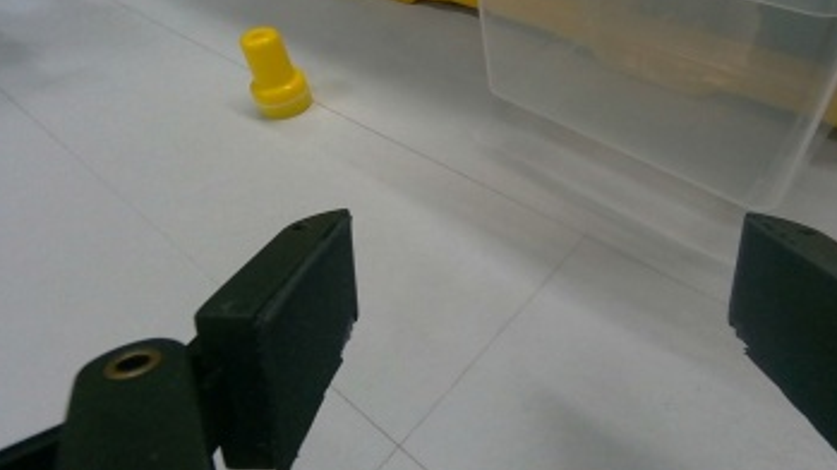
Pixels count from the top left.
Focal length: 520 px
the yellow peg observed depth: 24 centimeters
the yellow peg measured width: 2 centimeters
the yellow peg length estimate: 4 centimeters
